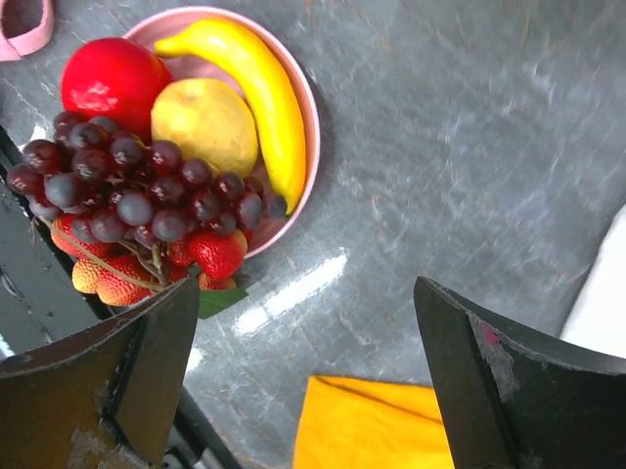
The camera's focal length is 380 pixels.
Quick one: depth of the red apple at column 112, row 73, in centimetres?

Approx. 25.8 centimetres

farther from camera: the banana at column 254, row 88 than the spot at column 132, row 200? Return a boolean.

True

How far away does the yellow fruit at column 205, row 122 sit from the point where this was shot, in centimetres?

Approx. 24.9 centimetres

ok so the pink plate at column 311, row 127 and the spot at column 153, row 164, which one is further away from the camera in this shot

The pink plate at column 311, row 127

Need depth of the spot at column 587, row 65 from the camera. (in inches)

Approx. 10.5 inches

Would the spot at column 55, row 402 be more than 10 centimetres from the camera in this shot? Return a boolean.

False

